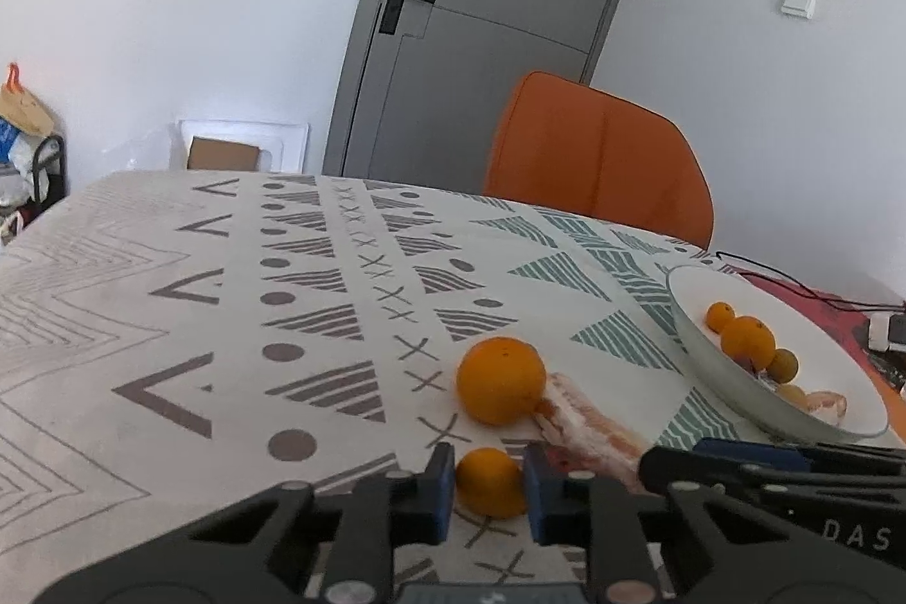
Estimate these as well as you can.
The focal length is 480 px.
**Quick check: is the larger orange near 500,380 too wide for fingers that open to 60 millimetres?**
Nope.

**In this photo, which way must the small orange near 490,483 travel vertically to reach the larger orange near 500,380: up or down?**
Up.

